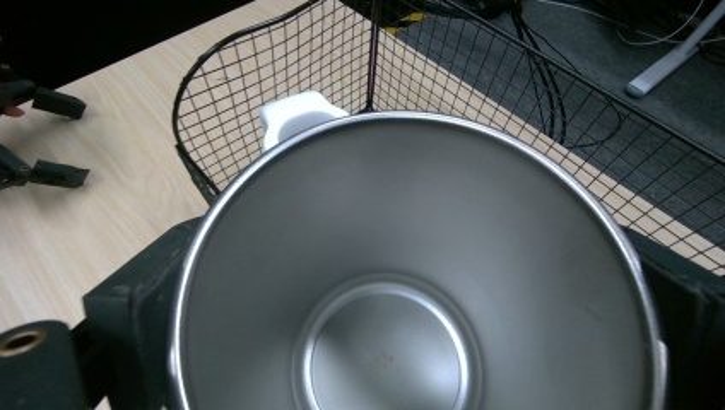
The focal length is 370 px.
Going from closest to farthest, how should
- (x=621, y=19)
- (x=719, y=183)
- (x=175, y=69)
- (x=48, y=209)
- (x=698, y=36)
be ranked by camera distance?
(x=48, y=209), (x=175, y=69), (x=719, y=183), (x=698, y=36), (x=621, y=19)

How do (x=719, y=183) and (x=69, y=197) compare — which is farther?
(x=719, y=183)

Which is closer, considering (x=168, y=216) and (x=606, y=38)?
(x=168, y=216)

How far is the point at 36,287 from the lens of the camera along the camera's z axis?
12.11 inches

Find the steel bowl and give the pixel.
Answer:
(411, 282)

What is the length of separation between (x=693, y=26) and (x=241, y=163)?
2041mm

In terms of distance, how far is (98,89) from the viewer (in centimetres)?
42.5

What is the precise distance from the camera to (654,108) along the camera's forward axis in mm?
1385

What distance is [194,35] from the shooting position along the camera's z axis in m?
0.481

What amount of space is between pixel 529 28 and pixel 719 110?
0.771 meters

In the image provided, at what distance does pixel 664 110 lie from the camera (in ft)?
4.543

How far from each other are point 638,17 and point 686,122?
0.602 meters

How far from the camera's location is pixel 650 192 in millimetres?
1097

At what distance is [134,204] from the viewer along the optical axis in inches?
13.84

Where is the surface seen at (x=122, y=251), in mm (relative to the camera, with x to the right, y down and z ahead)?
(-212, 42, 327)

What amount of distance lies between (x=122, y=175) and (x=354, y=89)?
265mm

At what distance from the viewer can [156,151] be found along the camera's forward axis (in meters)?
0.383

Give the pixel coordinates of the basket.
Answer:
(282, 58)

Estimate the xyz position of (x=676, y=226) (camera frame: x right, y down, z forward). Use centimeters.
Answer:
(31.3, 2.2, 36.7)
